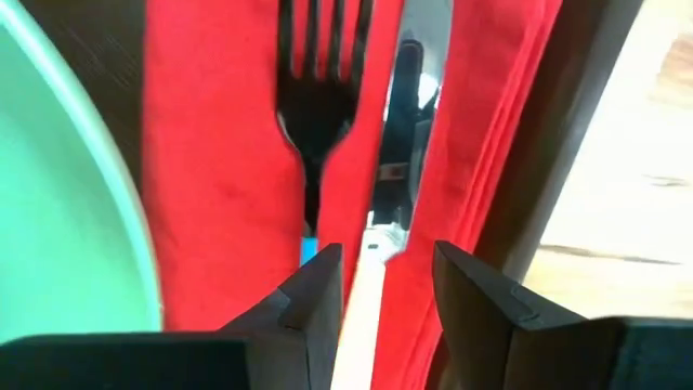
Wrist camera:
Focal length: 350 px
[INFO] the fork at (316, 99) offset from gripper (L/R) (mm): 22 left
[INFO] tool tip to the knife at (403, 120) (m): 0.05
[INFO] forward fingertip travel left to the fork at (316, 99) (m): 0.02
